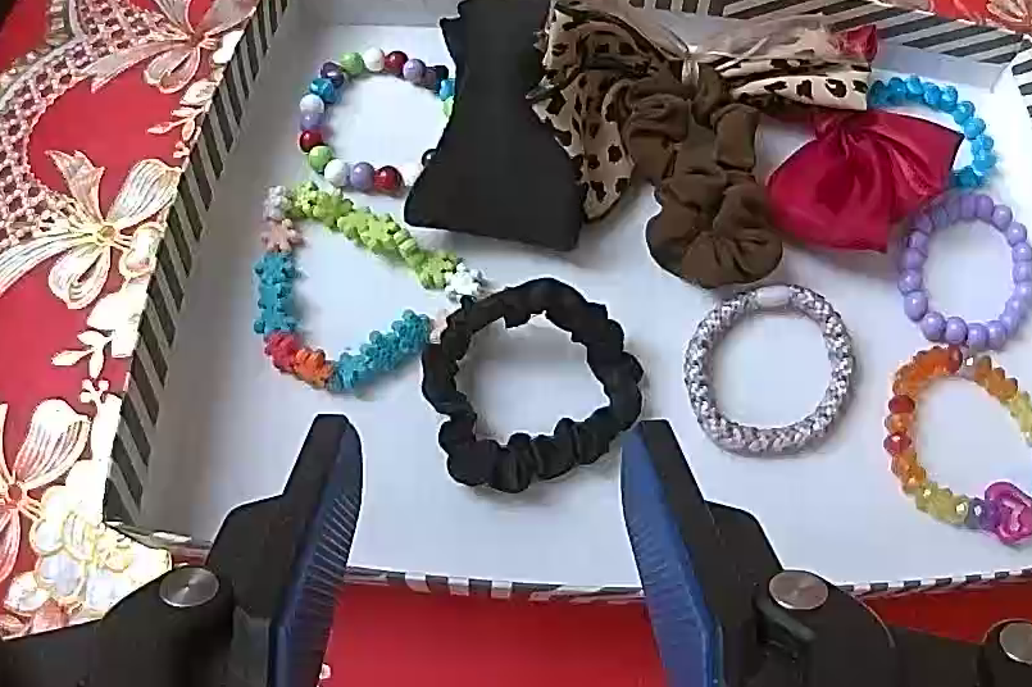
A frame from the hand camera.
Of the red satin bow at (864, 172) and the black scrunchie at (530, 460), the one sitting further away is the red satin bow.
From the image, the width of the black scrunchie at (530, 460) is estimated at 6 centimetres.
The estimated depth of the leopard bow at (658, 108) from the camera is 26 centimetres.
